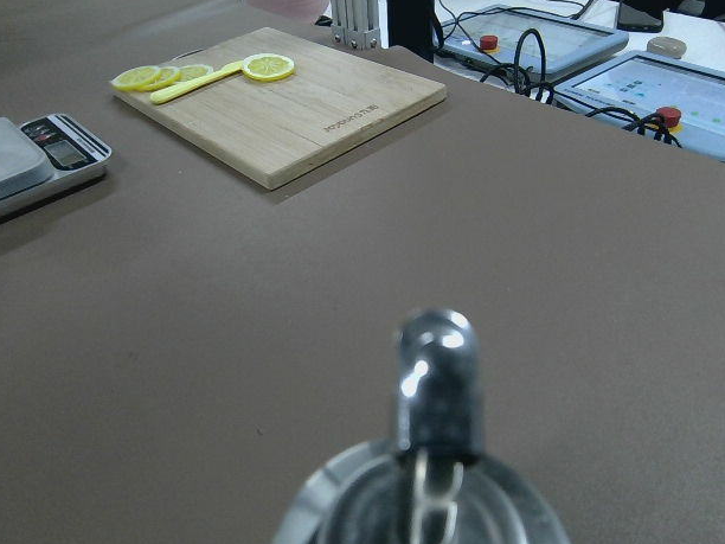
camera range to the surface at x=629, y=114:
59.4 cm
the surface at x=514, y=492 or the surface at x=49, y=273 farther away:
the surface at x=49, y=273
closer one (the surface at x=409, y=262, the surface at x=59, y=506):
the surface at x=59, y=506
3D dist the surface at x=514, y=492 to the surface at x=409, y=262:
22.2 cm
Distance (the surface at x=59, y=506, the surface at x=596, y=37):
96.0 cm
